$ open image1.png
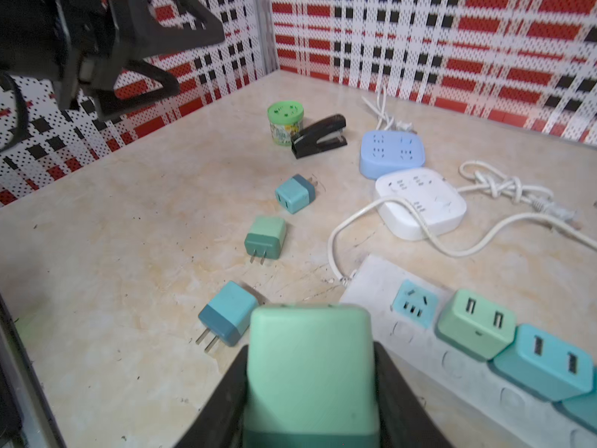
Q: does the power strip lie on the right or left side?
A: right
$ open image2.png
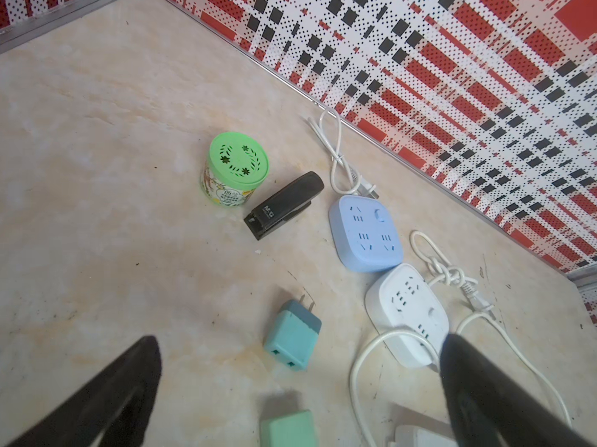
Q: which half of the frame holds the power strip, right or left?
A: right
